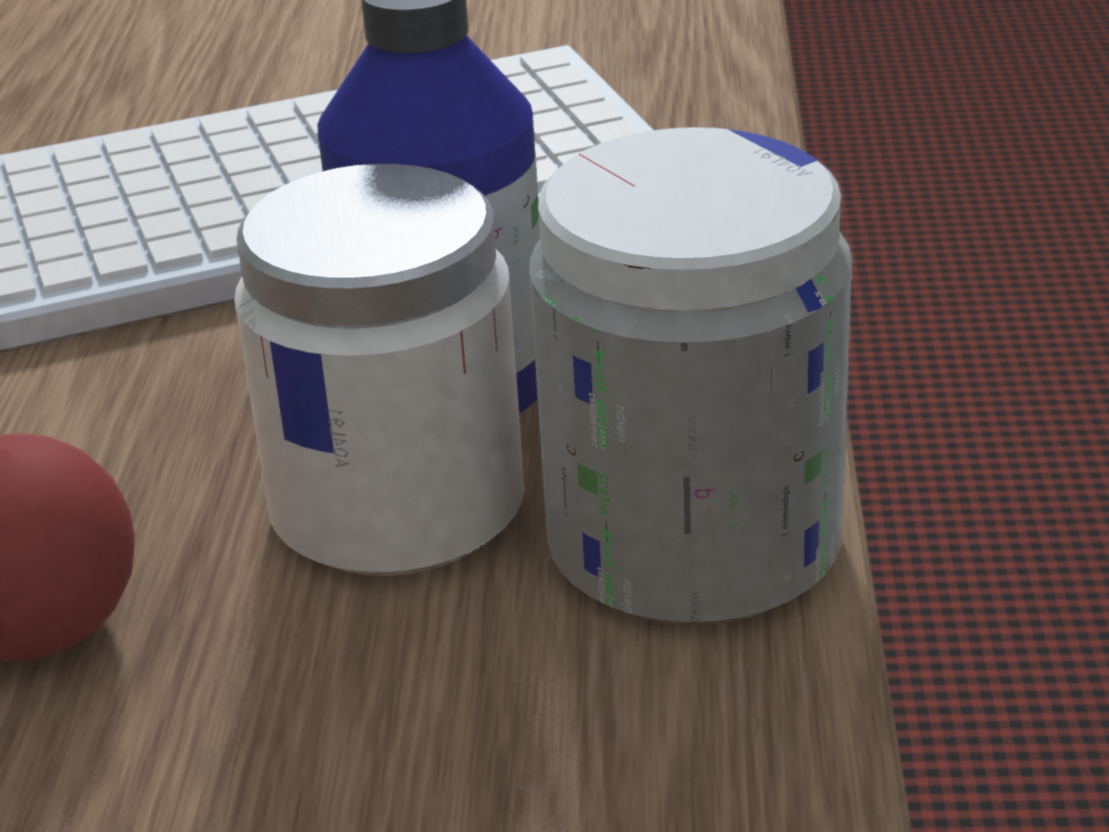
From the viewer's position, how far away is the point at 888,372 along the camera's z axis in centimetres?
206.6

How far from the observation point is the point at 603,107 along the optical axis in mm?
772

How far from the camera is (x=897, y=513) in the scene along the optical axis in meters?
1.860

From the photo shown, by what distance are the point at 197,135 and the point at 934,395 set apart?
136.2cm

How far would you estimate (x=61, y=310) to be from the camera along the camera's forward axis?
67.1 centimetres

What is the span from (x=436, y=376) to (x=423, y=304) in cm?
2.1

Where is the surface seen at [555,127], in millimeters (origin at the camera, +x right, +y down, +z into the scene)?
(1, -109, 759)

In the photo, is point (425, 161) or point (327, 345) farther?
point (425, 161)

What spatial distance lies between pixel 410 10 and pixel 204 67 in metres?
0.329

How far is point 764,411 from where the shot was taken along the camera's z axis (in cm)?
49.4

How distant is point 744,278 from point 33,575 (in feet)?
0.630

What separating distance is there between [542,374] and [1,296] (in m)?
0.240

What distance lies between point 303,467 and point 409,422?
0.034 metres

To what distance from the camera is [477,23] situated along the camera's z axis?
894 millimetres

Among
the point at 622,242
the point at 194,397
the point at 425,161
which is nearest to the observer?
the point at 622,242

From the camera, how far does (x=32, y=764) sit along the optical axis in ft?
1.647

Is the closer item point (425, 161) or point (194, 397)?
point (425, 161)

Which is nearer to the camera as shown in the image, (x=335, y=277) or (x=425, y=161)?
(x=335, y=277)

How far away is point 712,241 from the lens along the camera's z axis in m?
0.479

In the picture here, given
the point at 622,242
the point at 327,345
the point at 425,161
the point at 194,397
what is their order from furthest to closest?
the point at 194,397
the point at 425,161
the point at 327,345
the point at 622,242

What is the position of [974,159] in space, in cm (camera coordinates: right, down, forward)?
(51.5, -31.4, 246.2)

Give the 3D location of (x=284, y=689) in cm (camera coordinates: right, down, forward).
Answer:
(-7.0, 7.1, 52.1)

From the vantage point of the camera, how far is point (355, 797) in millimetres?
486
